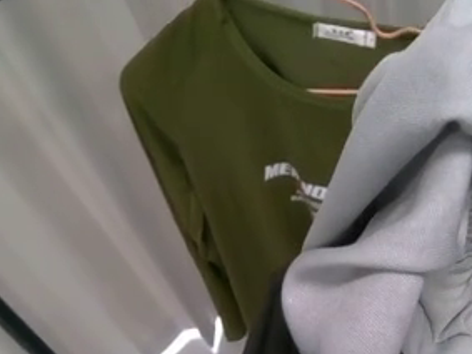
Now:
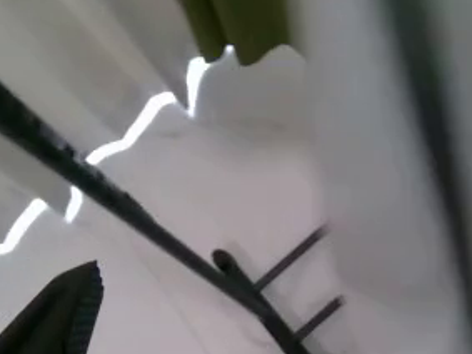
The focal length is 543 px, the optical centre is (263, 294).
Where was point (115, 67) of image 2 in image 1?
[157, 308]
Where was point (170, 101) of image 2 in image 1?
[196, 337]
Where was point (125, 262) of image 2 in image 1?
out of view
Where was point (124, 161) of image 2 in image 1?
out of view
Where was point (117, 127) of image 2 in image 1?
out of view
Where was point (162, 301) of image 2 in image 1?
out of view
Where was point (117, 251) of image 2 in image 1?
out of view
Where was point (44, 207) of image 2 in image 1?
out of view
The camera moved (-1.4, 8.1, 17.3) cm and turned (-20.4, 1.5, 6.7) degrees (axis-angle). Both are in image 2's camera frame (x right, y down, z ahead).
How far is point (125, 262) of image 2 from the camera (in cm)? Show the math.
Same point in image 1: out of view, so can't triangulate
Depth by eye ≈ 130.0 cm
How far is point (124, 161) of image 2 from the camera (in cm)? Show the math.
Same point in image 1: out of view, so can't triangulate
Depth by eye ≈ 139.9 cm
